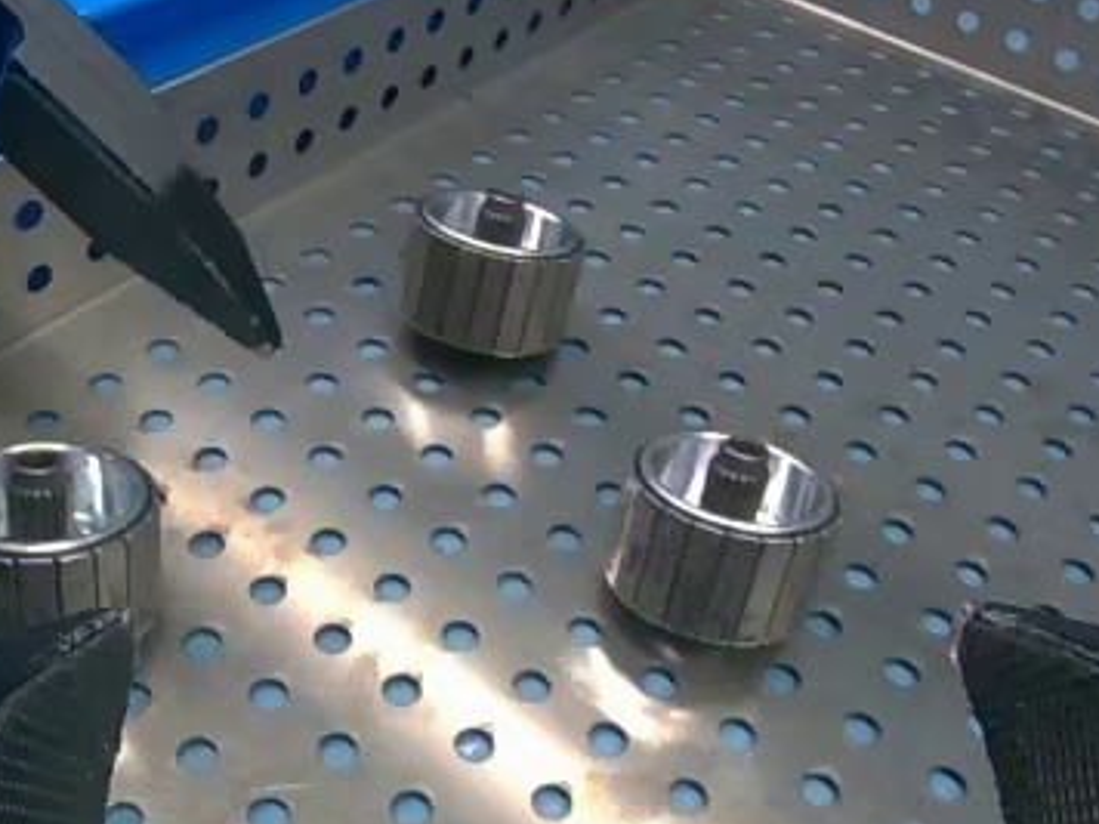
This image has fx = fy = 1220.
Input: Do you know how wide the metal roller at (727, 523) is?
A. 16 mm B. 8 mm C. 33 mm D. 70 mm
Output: C
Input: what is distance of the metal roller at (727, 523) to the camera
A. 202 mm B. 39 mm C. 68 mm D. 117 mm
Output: A
